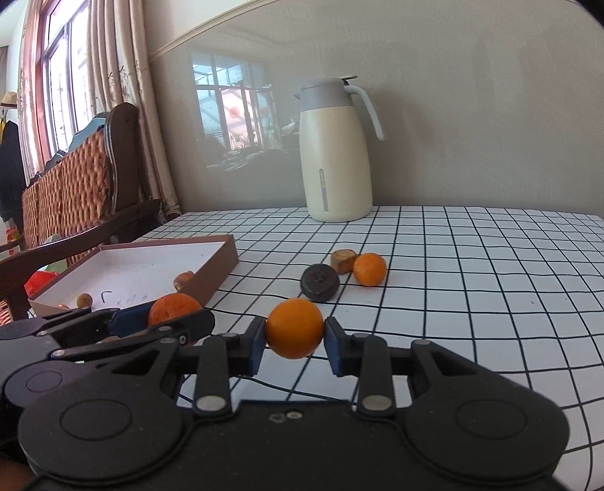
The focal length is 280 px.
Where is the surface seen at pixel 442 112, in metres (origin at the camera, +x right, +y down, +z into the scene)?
(0.305, -0.298, 0.470)

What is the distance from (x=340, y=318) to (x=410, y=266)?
13.2cm

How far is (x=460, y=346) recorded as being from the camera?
204 millimetres

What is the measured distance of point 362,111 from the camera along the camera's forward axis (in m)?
0.51

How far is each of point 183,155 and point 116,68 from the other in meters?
0.44

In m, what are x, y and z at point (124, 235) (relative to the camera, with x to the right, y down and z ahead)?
(-0.490, -0.059, 0.701)

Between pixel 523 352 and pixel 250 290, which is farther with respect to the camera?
pixel 250 290

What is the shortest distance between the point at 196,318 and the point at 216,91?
0.70m

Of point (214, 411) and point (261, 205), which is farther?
point (261, 205)

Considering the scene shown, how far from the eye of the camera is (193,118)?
71.3 centimetres

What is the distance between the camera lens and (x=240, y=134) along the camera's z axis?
2.233ft

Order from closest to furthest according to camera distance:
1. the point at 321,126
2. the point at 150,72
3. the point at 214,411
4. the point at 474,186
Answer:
the point at 214,411
the point at 321,126
the point at 474,186
the point at 150,72

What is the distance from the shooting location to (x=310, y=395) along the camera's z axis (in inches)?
7.64

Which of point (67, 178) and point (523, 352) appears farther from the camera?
point (67, 178)

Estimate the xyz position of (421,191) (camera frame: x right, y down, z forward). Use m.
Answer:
(0.274, -0.142, 0.562)

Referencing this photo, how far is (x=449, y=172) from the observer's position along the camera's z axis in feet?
1.70

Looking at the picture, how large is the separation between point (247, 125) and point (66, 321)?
64.5 centimetres

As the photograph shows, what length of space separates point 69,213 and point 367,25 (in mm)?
1155

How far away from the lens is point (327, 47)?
1.638 ft

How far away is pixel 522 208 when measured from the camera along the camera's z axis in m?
0.47

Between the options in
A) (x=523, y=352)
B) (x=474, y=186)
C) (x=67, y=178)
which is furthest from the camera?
(x=67, y=178)

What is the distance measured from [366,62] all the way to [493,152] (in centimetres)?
33.2

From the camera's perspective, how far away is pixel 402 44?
435mm
